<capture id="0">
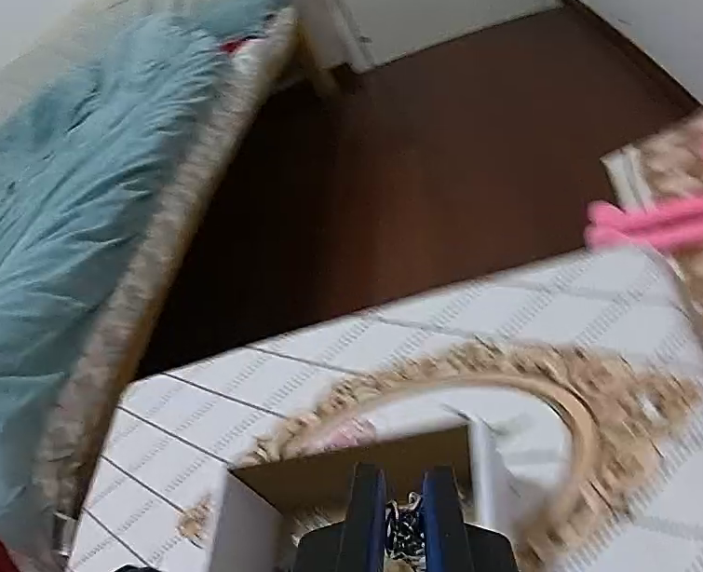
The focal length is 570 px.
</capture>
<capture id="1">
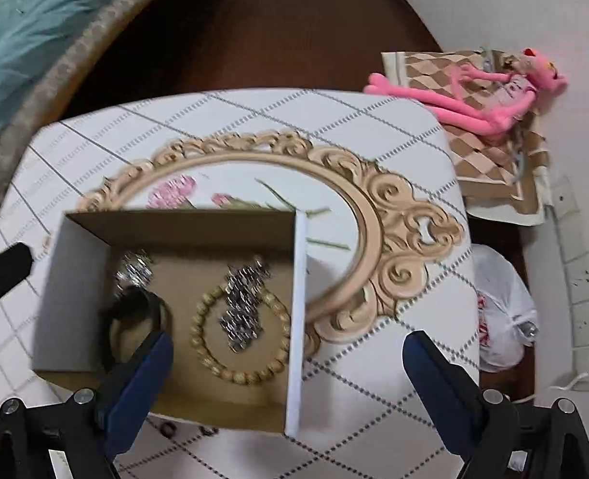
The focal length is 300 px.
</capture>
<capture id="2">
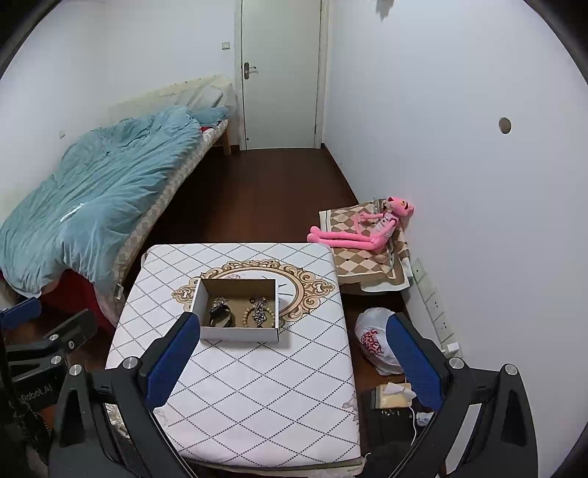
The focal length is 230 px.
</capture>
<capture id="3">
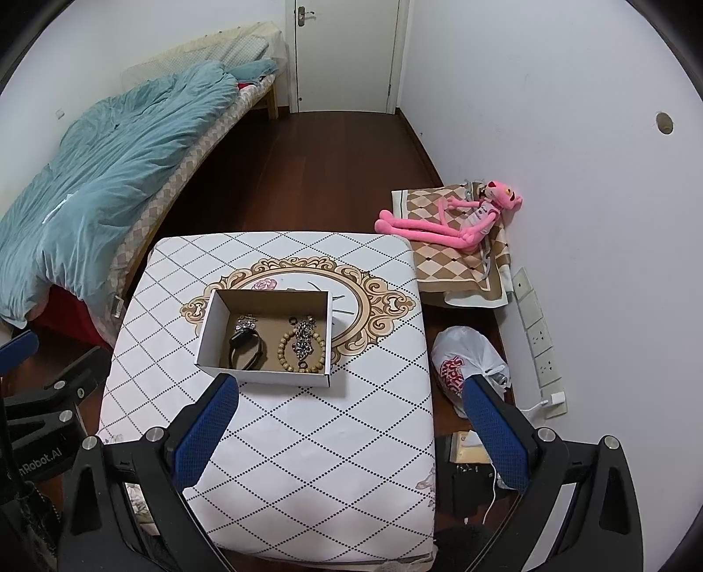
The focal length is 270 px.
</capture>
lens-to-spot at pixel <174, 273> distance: 46.9 centimetres.
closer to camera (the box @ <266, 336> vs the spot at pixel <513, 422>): The spot at pixel <513, 422>.
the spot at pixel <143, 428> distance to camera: 30.7 centimetres.
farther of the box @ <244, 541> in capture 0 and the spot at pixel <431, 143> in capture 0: The spot at pixel <431, 143> in capture 0.
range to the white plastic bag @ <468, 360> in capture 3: 69.0 centimetres.
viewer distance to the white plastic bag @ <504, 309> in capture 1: 46.2 centimetres.
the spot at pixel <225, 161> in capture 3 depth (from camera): 150.8 centimetres.
